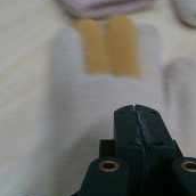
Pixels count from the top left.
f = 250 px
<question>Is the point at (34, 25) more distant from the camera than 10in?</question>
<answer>No</answer>
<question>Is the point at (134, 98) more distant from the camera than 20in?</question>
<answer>No</answer>
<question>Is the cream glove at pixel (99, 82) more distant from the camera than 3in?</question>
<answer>Yes</answer>
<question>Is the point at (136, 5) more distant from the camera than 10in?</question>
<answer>No</answer>
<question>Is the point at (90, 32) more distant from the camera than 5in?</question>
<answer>Yes</answer>
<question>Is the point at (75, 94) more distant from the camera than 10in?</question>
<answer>No</answer>
